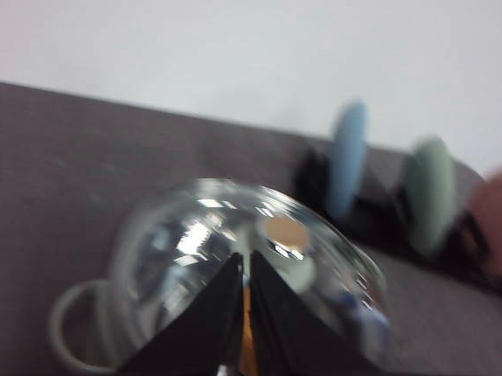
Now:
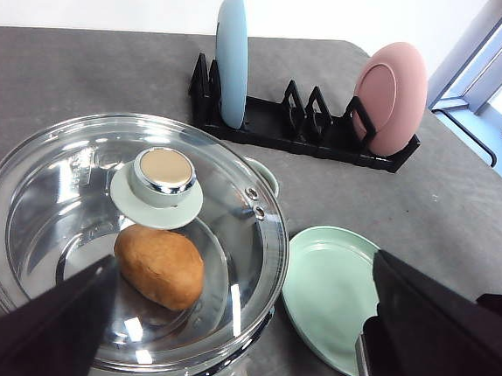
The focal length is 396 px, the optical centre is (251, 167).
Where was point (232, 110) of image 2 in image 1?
[338, 204]
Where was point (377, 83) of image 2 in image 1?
[496, 202]
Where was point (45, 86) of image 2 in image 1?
[176, 158]
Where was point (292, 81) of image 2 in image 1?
[404, 189]
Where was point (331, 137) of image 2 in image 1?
[439, 249]
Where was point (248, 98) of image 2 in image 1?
[354, 196]
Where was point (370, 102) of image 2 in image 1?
[487, 221]
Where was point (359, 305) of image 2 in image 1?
out of view
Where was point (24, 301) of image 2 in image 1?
[142, 333]
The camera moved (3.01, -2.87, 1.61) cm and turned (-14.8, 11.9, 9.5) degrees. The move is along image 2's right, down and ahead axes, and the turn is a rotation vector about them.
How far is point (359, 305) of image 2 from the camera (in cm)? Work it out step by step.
In image 1: out of view, so can't triangulate
Depth ≈ 51.9 cm
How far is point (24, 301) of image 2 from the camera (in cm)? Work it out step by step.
In image 1: (142, 333)
Lens distortion: small
Without the rotation = (142, 333) rotated by (14.8, -11.9, -9.5) degrees = (81, 252)
Shift in x = 81 − 24 = 57 px
Pixels from centre = 81 − 251 = -170 px
Depth = (focal length × move right − pixels from centre × move ahead) / shift = (396 × 3.01 − (-170) × 1.61) / 57 = (1191.96 − (-273.7)) / 57 = 1465.66 / 57 = 25.7 cm
